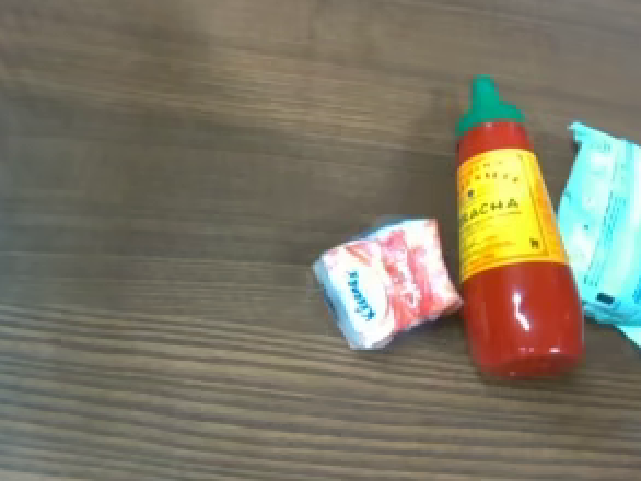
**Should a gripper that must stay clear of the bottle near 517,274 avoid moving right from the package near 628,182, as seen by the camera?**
no

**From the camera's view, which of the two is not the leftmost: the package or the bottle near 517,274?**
the package

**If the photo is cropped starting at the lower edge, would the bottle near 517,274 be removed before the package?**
yes

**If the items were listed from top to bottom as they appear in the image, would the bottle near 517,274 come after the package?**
yes

